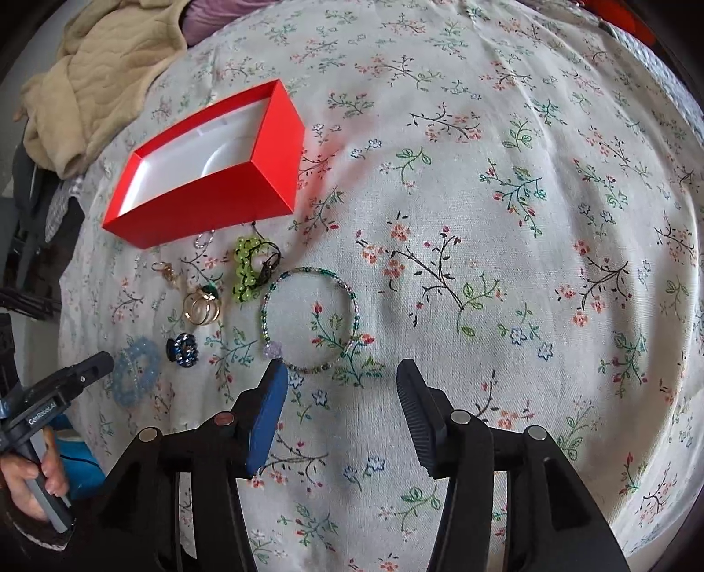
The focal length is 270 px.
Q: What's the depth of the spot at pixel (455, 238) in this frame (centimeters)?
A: 15 cm
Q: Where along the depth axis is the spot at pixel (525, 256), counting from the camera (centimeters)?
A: 13 cm
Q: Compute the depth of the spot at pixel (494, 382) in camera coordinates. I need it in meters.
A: 0.12 m
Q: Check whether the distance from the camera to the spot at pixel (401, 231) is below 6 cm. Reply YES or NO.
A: NO
